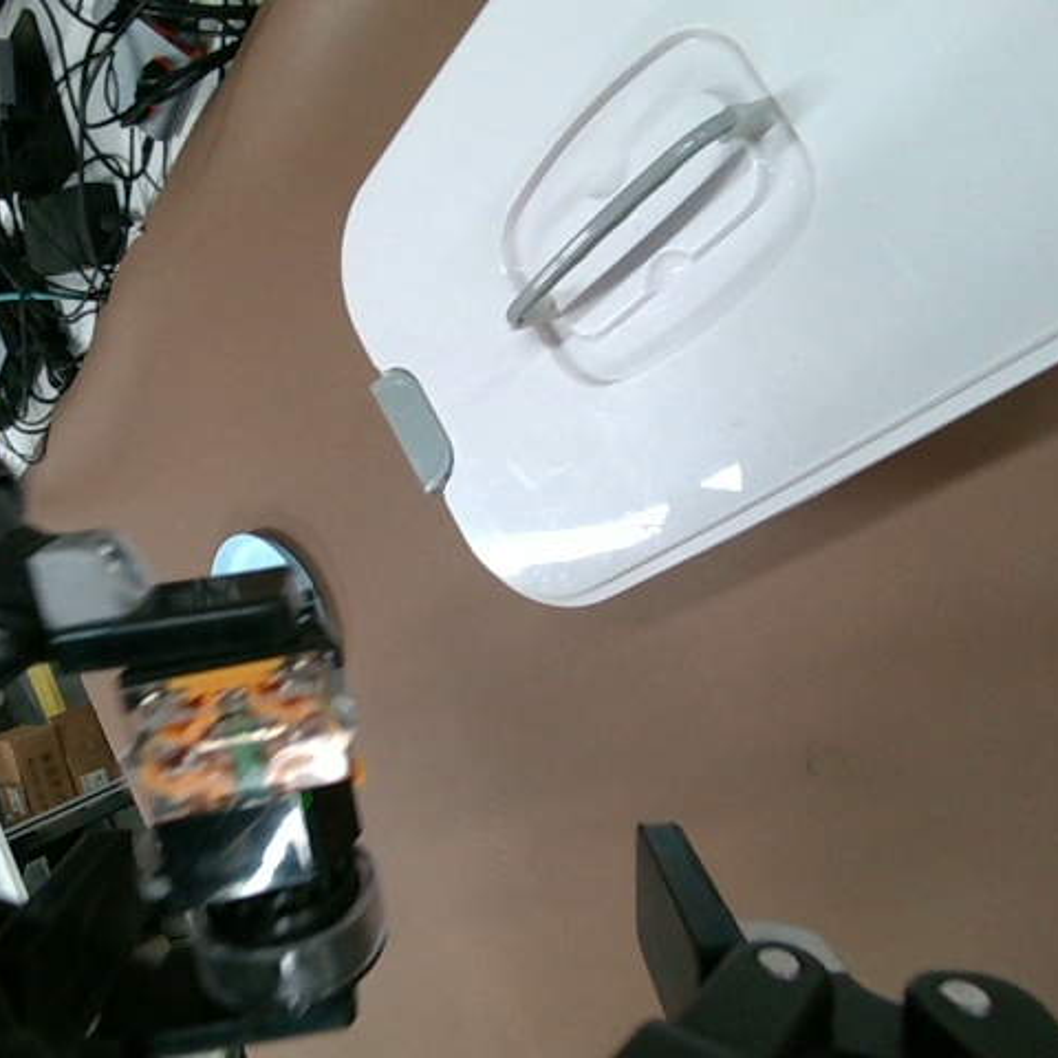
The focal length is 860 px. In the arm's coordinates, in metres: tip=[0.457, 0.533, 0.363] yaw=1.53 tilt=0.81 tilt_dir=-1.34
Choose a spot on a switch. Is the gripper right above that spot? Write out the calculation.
Switch: pixel (241, 739)
Where the gripper would land: (946, 489)
Offset right in the picture ≈ -0.053 m
Offset up in the picture ≈ -0.001 m
Picture right, in the arm's axes = (cos(yaw), sin(yaw)) = (cos(1.53), sin(1.53)) = (0.041, 0.999)
Picture up, in the arm's axes = (-sin(yaw), cos(yaw)) = (-0.999, 0.041)
Move = offset right × picture right + offset up × picture up = -0.053 × (0.041, 0.999) + (-0.001) × (-0.999, 0.041) = (-0.001, -0.053) m
Target = tip + move = (0.457, 0.533) + (-0.001, -0.053) = (0.456, 0.480) m
Length of the move = √((-0.001)² + (-0.053)²) = 0.053 m
Lined up (within 0.02 m)? 0.053 ≥ 0.02, so no
